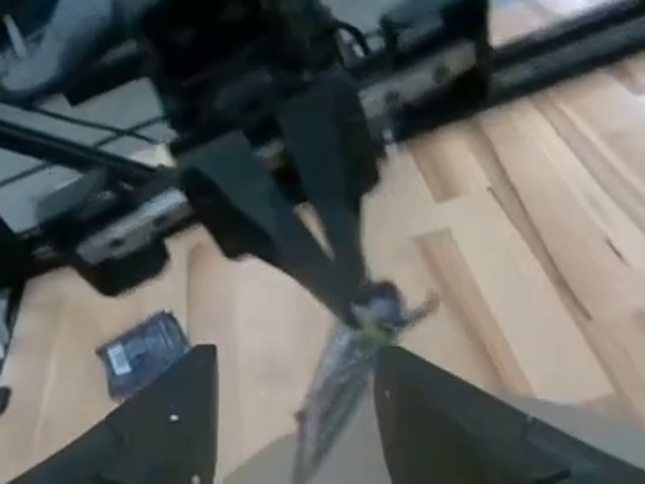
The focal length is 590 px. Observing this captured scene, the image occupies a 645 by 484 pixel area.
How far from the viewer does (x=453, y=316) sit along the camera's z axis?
1.391ft

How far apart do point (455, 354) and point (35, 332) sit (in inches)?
15.72

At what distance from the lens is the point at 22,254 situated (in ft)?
1.968

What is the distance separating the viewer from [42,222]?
0.206 meters

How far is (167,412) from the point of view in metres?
0.073

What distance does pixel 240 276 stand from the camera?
51.8 cm

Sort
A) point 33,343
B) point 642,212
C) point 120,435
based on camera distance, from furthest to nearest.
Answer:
point 33,343, point 642,212, point 120,435

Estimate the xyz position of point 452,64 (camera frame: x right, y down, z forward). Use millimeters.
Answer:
(47, -66, 231)

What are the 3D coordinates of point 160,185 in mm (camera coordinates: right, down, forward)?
(-66, -23, 234)

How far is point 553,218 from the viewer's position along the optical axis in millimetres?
463

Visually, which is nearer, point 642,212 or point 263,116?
point 263,116

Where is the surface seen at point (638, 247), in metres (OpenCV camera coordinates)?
(0.210, 0.004, 0.423)

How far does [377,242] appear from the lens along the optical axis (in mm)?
500

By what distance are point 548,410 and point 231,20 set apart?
11.12 inches

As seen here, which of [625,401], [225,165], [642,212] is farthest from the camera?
[642,212]

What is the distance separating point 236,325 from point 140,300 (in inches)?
4.58

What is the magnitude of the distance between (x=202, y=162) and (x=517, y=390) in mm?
263

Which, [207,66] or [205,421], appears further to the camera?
[207,66]

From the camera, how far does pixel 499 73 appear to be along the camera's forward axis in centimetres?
59.6

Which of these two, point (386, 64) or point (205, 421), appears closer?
point (205, 421)

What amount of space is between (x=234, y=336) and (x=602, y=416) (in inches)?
10.21

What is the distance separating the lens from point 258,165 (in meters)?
0.201

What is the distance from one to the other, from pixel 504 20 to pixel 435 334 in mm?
403
